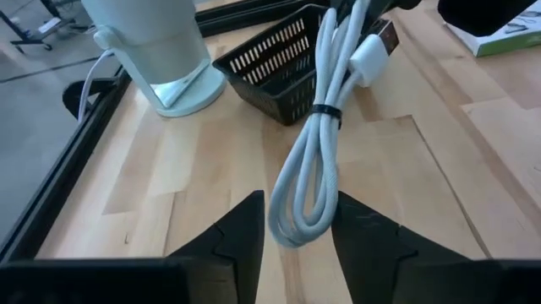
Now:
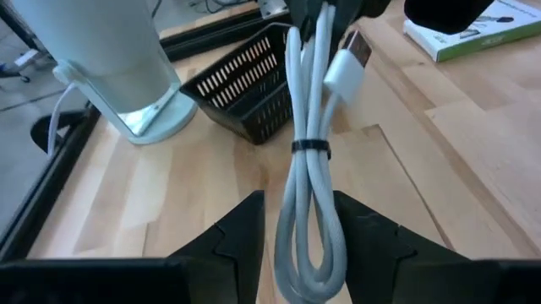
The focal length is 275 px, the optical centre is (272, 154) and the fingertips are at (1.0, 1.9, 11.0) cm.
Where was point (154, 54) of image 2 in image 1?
[188, 27]
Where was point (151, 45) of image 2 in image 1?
[187, 17]
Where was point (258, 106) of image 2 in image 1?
[293, 86]
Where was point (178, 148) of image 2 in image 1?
[206, 123]
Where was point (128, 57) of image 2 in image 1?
[164, 27]
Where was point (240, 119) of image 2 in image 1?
[274, 97]
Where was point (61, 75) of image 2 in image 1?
[101, 40]
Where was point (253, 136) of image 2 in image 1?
[283, 116]
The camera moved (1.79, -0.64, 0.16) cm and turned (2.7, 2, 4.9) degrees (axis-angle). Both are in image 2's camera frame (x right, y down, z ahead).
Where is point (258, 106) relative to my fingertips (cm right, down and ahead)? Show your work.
In image 1: (293, 86)
Lens distortion: small
With the camera's turn undone = (293, 86) rotated by (-2.7, -2, -4.9) degrees = (278, 99)
Disparity in x = 278 - 258 = 20 px
Pixels from centre = 278 - 272 = 6 px
Depth = (focal length × move right - pixels from centre × move ahead) / disparity = (275 × 1.79 - 6 × 0.16) / 20 = (492.25 - 0.96) / 20 = 491.29 / 20 = 24.6 cm
Right of the camera = (x - centre x) × depth / focal length = (258 - 272) × 24.6 / 275 = -1.3 cm
Down from the camera = (y - centre y) × depth / focal length = (106 - 154) × 24.6 / 275 = -4.3 cm
Offset = (right, down, depth) - fingertips = (-1.3, -4.3, 24.6) - (1.0, 1.9, 11.0) = (-2.3, -6.2, 13.6) cm
Between the fingers? no
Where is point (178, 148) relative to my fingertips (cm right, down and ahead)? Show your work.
In image 1: (206, 123)
Lens distortion: small
With the camera's turn undone = (206, 123) rotated by (-2.7, -2, -4.9) degrees = (194, 142)
Disparity in x = 194 - 178 = 16 px
Pixels from centre = 194 - 272 = -78 px
Depth = (focal length × move right - pixels from centre × move ahead) / disparity = (275 × 1.79 - (-78) × 0.16) / 16 = (492.25 - (-12.48)) / 16 = 504.73 / 16 = 31.5 cm
Right of the camera = (x - centre x) × depth / focal length = (178 - 272) × 31.5 / 275 = -10.8 cm
Down from the camera = (y - centre y) × depth / focal length = (148 - 154) × 31.5 / 275 = -0.7 cm
Offset = (right, down, depth) - fingertips = (-10.8, -0.7, 31.5) - (1.0, 1.9, 11.0) = (-11.8, -2.6, 20.5) cm
Between the fingers? no
